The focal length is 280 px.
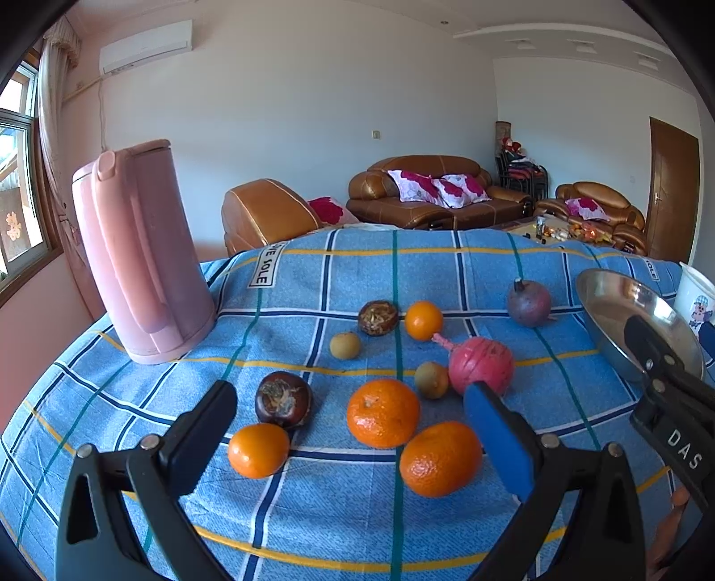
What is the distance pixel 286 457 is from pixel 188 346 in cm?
18.7

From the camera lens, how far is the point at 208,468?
0.486 ft

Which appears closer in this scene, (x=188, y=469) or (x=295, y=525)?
(x=188, y=469)

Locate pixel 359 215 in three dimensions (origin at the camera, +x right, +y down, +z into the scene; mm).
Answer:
(90, -815, 2377)

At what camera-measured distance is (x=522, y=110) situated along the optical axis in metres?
2.756

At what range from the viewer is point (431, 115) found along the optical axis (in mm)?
2606

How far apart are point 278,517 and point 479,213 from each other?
2.620 metres

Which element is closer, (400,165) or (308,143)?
(308,143)

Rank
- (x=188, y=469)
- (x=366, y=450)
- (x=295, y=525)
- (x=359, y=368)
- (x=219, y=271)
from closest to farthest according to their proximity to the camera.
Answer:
(x=188, y=469) → (x=295, y=525) → (x=366, y=450) → (x=359, y=368) → (x=219, y=271)

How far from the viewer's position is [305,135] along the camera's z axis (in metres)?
2.082

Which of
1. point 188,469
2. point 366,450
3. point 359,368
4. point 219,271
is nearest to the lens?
point 188,469

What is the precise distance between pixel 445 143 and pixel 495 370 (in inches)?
141.55

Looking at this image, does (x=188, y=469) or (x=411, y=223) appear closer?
(x=188, y=469)

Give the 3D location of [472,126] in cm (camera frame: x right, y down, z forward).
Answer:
(173.9, -253.0, 297.3)

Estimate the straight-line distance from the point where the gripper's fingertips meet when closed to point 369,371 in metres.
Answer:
0.101

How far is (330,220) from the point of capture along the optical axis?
5.969 feet

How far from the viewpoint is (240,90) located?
1.608m

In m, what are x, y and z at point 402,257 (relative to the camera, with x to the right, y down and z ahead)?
(0.061, -0.056, 0.309)

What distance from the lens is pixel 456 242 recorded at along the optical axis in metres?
0.309

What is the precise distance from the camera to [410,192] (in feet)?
7.090

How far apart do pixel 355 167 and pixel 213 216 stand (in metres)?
1.431

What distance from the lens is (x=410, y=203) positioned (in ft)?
6.791

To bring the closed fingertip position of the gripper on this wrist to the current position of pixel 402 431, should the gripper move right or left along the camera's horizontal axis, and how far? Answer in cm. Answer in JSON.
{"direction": "right", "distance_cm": 3.2}

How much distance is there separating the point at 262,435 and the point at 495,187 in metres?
3.673

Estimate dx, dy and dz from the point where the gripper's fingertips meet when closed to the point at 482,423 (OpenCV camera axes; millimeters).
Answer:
(51, 10, -43)

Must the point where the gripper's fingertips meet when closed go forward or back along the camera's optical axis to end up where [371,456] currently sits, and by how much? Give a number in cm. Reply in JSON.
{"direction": "forward", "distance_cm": 2.9}

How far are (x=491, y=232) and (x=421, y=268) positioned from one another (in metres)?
0.119
